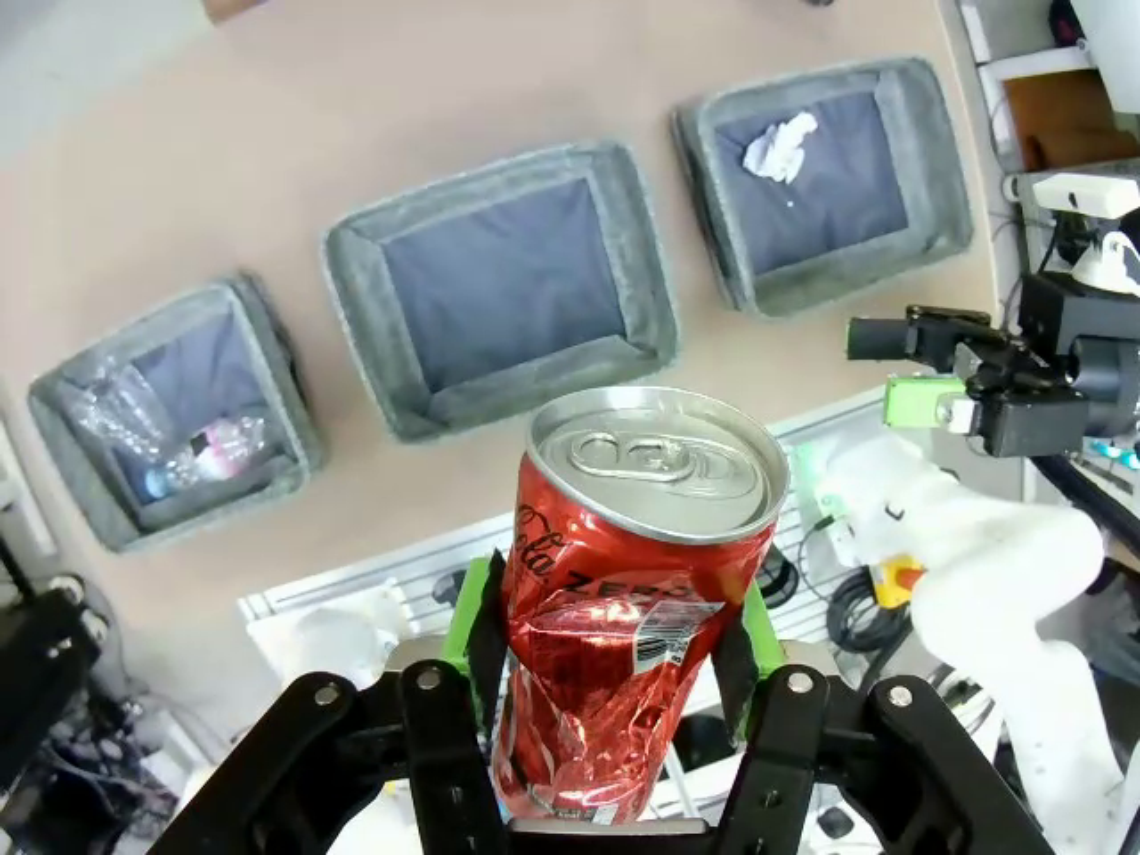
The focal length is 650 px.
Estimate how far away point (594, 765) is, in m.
0.136
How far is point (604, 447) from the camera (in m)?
0.122
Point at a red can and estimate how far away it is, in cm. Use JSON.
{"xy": [651, 488], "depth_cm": 11.4}
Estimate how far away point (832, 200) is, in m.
0.618
